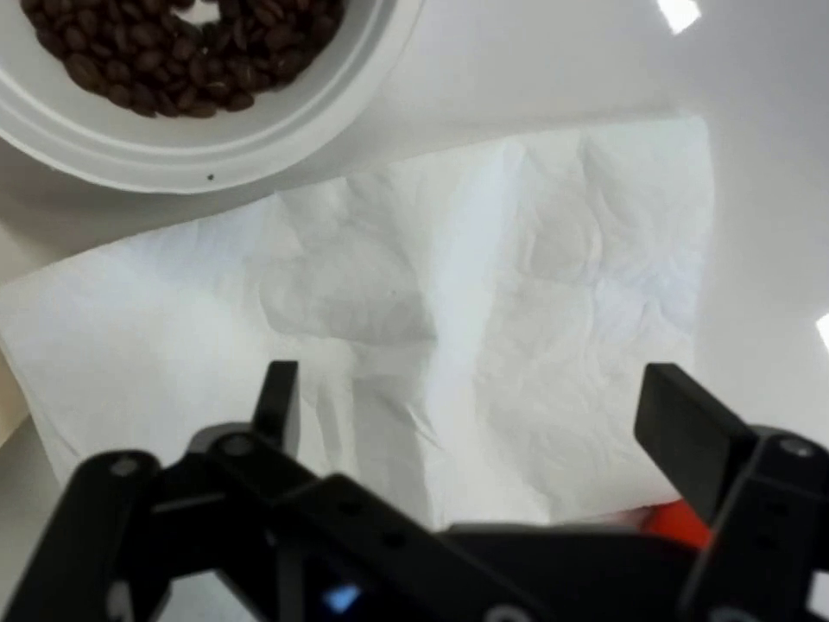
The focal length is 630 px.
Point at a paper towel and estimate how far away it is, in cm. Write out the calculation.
Pixel: (541, 258)
Edge pixels: (25, 392), (696, 310)
Apparent span = sqrt((696 - 25)^2 + (392 - 310)^2) = 676 px
Actual span: about 26.6 cm
Distance from the camera = focal length * actual span / apparent span = 630 * 26.6 / 676 = 24.8 cm
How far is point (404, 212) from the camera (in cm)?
24.2
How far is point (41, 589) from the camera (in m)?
0.078
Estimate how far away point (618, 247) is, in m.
0.257
